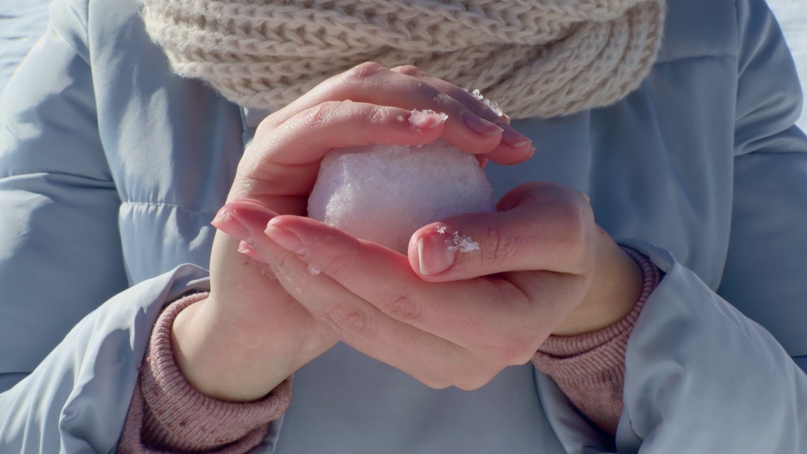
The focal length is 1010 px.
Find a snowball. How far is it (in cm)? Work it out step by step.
Location: (397, 190)
Endpoints: (308, 198), (489, 183)
Size in the image = sqrt((489 - 308)^2 + (198 - 183)^2) = 182 px
Actual size ≈ 6.8 cm
Depth = focal length * actual size / size in the image = 1010 * 6.8 / 182 = 37.7 cm
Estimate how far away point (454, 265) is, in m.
0.345
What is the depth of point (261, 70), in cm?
47.7
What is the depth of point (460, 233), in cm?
34.7
